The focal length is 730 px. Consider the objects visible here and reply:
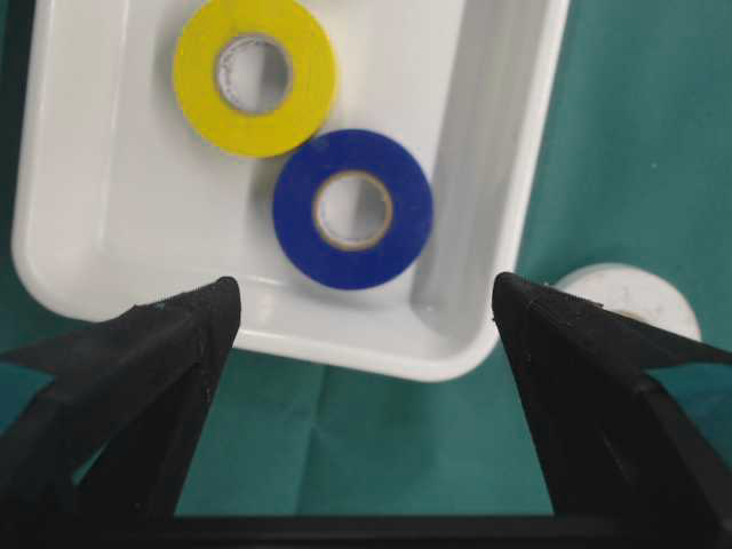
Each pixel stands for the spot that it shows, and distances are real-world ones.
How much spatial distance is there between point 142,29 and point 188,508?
0.243 metres

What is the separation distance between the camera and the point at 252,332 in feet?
1.064

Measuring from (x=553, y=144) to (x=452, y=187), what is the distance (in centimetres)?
5.1

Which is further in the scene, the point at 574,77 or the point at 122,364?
the point at 574,77

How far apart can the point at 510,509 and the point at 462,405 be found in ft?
0.199

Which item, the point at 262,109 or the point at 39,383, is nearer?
the point at 39,383

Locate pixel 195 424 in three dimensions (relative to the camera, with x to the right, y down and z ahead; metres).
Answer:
(-0.031, 0.030, 0.141)

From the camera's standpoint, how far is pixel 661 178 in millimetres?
341

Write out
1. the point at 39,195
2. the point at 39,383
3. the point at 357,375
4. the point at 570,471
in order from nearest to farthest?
the point at 39,383 < the point at 570,471 < the point at 39,195 < the point at 357,375

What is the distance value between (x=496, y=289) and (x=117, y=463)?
0.283 feet

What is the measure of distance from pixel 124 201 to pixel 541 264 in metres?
0.206

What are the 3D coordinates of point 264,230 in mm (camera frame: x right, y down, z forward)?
(-44, -19, 356)

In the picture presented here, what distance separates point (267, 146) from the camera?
1.083 feet

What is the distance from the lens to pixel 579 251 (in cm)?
34.9

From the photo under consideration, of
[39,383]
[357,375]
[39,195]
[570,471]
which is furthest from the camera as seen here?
[357,375]

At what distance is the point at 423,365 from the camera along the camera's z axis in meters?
0.322

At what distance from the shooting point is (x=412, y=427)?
1.204 feet

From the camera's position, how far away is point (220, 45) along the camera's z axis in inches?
12.71

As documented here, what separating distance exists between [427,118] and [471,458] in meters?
0.171

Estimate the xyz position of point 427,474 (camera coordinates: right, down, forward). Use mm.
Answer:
(37, 105, 371)

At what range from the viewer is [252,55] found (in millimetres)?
334

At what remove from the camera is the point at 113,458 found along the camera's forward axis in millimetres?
131
